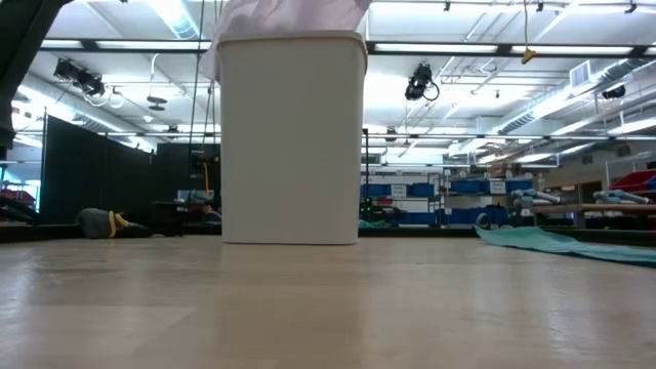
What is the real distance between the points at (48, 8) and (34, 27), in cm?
3.3
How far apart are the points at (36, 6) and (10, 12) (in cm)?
2.7
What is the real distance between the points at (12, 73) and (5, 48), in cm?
2.8
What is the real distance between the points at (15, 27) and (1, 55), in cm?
3.9
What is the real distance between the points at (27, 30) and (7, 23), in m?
0.019
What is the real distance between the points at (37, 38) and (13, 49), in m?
0.040
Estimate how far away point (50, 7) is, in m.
0.427
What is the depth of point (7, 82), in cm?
40.2
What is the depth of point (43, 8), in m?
0.415
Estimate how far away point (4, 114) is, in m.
0.391
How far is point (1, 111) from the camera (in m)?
0.384
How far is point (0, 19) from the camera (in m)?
0.392
